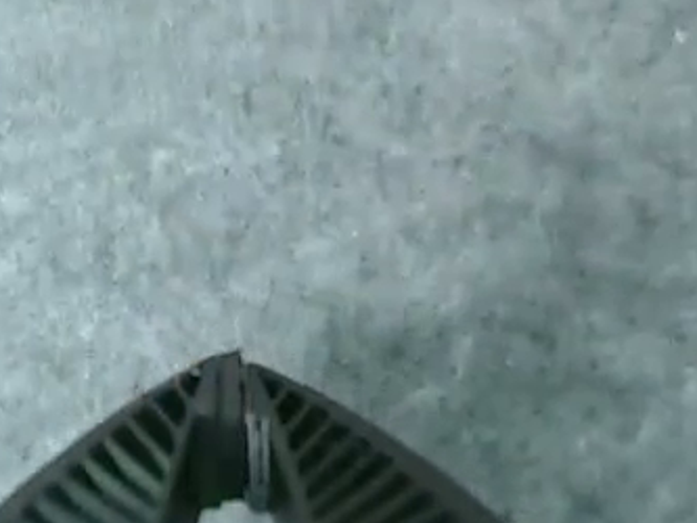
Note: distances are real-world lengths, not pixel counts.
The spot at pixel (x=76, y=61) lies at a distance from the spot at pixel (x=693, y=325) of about 15 cm.
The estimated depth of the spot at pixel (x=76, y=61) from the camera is 22 cm.
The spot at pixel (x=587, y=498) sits 17 cm from the camera.
